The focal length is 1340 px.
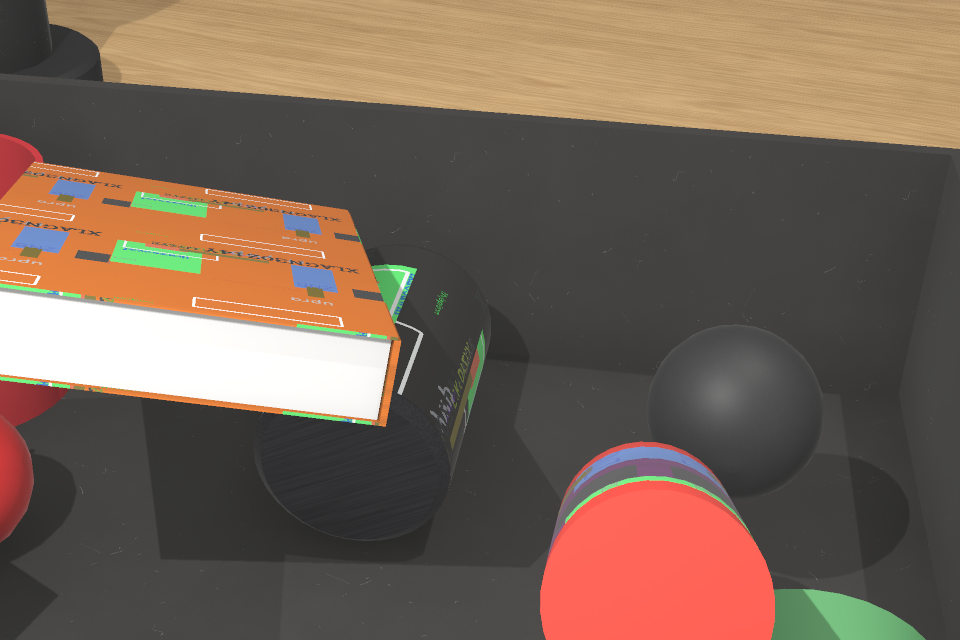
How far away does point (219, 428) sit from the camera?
1.873ft

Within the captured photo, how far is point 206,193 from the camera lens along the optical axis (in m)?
0.529

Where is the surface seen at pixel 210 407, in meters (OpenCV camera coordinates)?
(-0.117, 0.038, 0.584)

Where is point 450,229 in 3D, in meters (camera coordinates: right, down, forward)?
(-0.013, -0.040, 0.596)

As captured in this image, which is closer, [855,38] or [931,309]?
[931,309]

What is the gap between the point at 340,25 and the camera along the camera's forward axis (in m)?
1.021

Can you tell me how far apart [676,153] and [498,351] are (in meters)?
0.129

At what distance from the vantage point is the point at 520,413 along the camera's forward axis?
0.585 m

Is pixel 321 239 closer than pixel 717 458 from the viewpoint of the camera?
No

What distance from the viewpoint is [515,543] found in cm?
51.1

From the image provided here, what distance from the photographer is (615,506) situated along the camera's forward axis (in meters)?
0.295

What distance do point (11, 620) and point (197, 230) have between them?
15.2cm

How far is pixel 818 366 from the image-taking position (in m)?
0.603

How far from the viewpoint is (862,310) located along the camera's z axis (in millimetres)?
585

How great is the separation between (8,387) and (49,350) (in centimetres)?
21.0

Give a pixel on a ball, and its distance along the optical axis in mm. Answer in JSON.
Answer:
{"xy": [739, 407], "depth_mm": 409}

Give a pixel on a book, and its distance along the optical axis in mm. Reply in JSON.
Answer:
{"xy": [191, 297], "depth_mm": 379}

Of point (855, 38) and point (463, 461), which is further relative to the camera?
point (855, 38)

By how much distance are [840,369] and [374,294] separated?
26.7 cm
